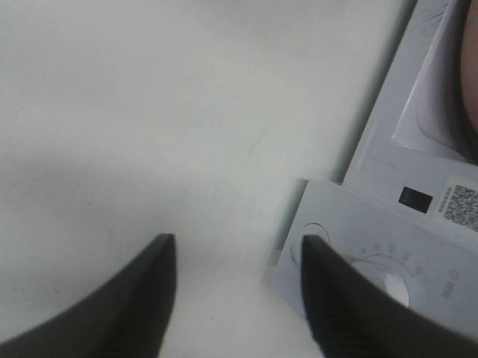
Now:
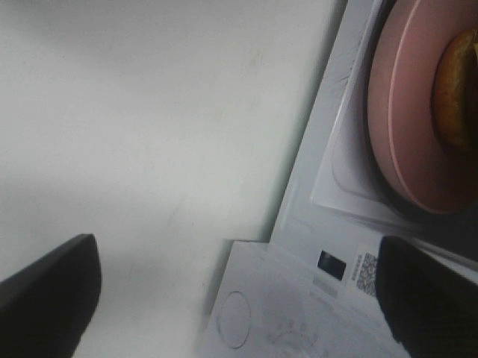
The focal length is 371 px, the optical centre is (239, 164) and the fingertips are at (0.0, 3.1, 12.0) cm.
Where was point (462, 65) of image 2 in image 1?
out of view
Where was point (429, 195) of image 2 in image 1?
out of view
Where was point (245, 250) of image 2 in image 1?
[321, 186]
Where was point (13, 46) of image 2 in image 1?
out of view
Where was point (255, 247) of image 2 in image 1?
[332, 183]
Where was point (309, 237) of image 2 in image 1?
[390, 175]
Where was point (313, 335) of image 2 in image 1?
[403, 255]
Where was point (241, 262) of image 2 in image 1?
[317, 198]
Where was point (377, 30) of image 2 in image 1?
out of view
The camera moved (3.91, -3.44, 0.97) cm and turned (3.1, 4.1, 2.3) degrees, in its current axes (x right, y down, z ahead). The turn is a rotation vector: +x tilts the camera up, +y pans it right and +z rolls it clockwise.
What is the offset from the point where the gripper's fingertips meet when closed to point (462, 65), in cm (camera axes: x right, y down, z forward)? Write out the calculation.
Match in image 1: out of view, so can't triangulate
Depth by eye ≈ 29.2 cm
Right of the camera ≈ 17.3 cm
Down from the camera ≈ -7.7 cm
Offset = (right, down, depth) − fingertips = (17.3, -7.7, 29.2) − (0.0, 3.1, 12.0) = (17.3, -10.8, 17.2) cm
Would closing now pinch that exact spot? no
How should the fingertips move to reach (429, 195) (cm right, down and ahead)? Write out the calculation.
Match in image 1: out of view, so can't triangulate
Depth by eye ≈ 30.2 cm
Right of the camera ≈ 15.3 cm
Down from the camera ≈ 2.5 cm
Offset = (right, down, depth) − fingertips = (15.3, 2.5, 30.2) − (0.0, 3.1, 12.0) = (15.3, -0.6, 18.2) cm
Would closing now pinch that exact spot? no
